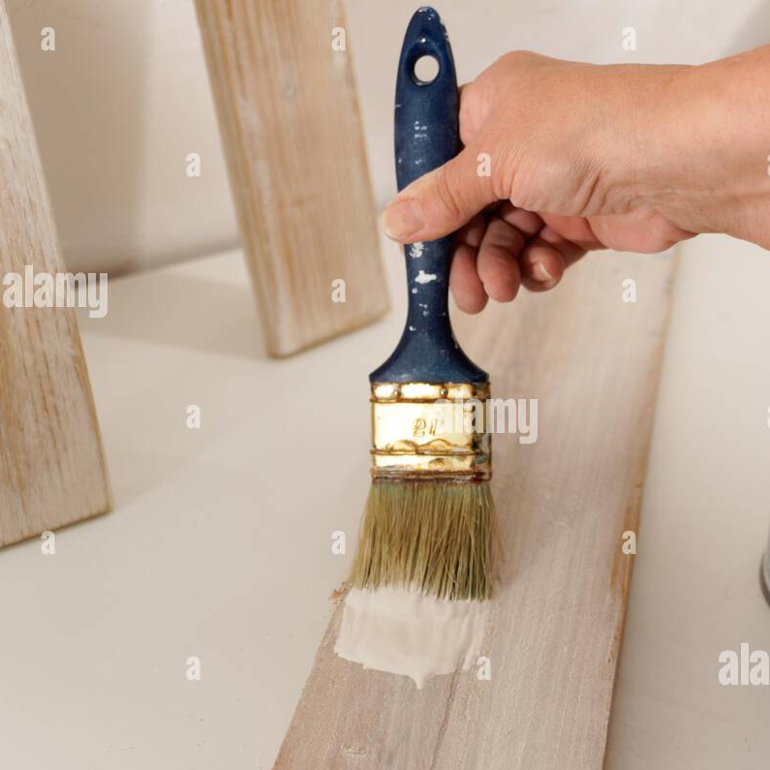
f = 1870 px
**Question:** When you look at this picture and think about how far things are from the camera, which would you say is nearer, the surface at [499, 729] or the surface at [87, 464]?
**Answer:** The surface at [499, 729], by the look of it.

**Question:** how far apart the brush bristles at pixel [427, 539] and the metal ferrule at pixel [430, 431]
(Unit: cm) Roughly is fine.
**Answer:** Estimated: 5 cm.

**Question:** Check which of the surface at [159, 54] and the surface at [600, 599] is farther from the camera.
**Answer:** Farther: the surface at [159, 54]

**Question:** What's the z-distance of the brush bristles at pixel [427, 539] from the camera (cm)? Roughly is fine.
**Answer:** It's 74 cm away.

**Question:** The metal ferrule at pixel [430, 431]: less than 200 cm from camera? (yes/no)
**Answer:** Yes

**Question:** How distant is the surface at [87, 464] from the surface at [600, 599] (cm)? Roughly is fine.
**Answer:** Around 23 cm, point to point.

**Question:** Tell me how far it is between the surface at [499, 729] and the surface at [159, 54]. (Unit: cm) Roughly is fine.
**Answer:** Somewhere around 47 cm.

